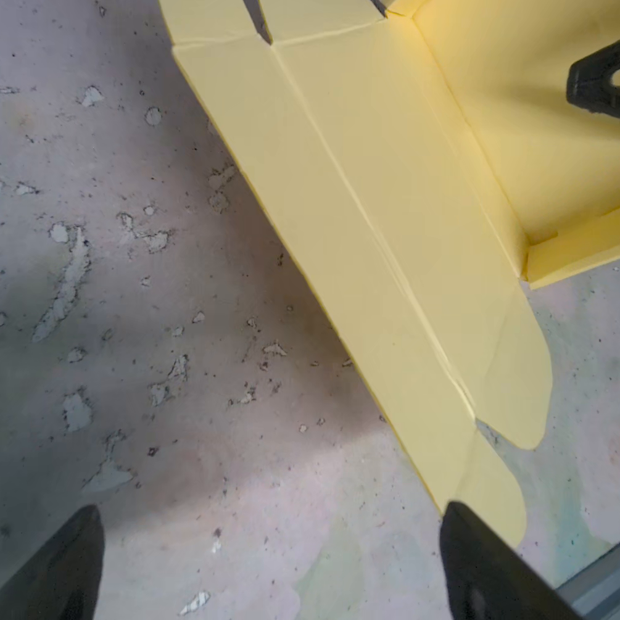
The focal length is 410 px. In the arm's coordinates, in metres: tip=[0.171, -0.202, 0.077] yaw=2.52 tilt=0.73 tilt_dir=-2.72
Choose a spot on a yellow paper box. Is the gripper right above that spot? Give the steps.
Yellow paper box: at (434, 179)
Going straight down, the gripper lands at: (186, 454)
Gap right in the image ≈ 0.106 m
Gap up in the image ≈ 0.109 m
Image right, in the arm's axes = (cos(yaw), sin(yaw)) = (cos(2.52), sin(2.52)) = (-0.813, 0.582)
Image up, in the arm's axes = (-sin(yaw), cos(yaw)) = (-0.582, -0.813)
Move = gap right · image right + gap up · image up = 0.106 · (-0.813, 0.582) + 0.109 · (-0.582, -0.813) = (-0.150, -0.027) m
Goal = tip + move = (0.171, -0.202) + (-0.150, -0.027) = (0.021, -0.229) m
Distance to move = √((-0.150)² + (-0.027)²) = 0.152 m
Lined up (within 0.02 m)? 0.152 ≥ 0.02, so no
